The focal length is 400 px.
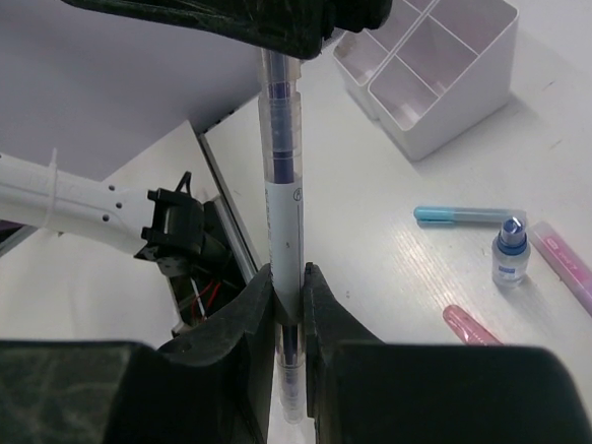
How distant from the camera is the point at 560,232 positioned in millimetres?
408

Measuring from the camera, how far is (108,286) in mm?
643

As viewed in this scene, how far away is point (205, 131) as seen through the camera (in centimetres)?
72.9

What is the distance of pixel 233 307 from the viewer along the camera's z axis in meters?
0.10

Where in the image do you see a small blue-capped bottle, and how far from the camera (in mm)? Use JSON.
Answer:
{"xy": [510, 251], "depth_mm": 331}

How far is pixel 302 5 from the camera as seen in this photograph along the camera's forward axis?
66 mm

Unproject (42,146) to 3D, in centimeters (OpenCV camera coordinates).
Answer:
(-41.2, -12.2, 65.1)

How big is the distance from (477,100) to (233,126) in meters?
0.39

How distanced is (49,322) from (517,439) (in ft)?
2.56

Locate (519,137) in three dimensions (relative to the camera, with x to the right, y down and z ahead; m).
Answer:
(0.268, -0.101, 0.468)

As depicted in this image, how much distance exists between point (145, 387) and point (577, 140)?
53.1 centimetres

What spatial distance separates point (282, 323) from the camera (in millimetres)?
128

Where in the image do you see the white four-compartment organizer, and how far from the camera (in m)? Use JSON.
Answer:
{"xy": [450, 109], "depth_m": 0.446}

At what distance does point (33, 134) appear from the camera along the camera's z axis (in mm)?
630

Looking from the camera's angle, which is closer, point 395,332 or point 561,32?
point 395,332

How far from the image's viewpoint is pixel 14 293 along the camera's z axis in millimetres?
732

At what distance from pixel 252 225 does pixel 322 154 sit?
0.14 metres

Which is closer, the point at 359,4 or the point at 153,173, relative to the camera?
the point at 359,4

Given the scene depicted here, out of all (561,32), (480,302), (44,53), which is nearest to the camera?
(480,302)
